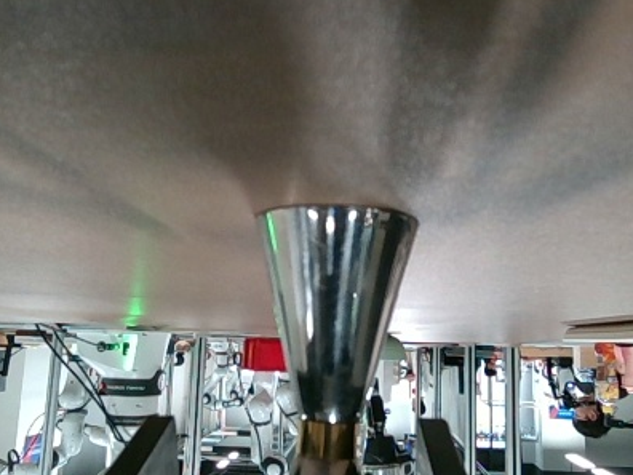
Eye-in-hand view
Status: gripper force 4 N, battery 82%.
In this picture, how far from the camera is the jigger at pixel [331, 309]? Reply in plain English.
Measured from the camera, the jigger at pixel [331, 309] is 5.6 inches away.
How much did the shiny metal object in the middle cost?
The photo can't tell me what it cost.
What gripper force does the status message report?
4 N
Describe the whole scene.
The view is upside down, with a plain table surface filling the top and a shiny, cone-shaped metal cup standing on it between two dark gripper fingers. Behind it is a bright room with white robot arms, metal posts and a red object. A person with dark hair is at the right side.
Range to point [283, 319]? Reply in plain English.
From where the picture was taken, point [283, 319] is about 5.8 inches away.
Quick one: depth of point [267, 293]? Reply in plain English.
Looking through the camera, point [267, 293] is about 14.8 inches away.
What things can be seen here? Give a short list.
Shiny metal cup, table surface, gripper fingers, white robot arms, metal posts, red object, person
